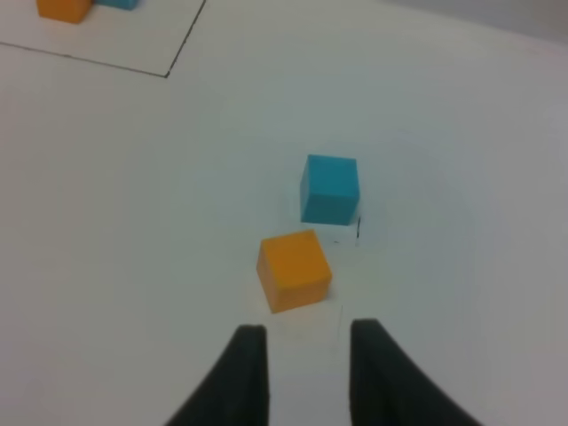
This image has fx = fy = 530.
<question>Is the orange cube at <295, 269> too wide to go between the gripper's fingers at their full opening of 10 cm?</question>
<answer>No.</answer>
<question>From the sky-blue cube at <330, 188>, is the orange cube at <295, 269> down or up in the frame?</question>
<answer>Down.</answer>
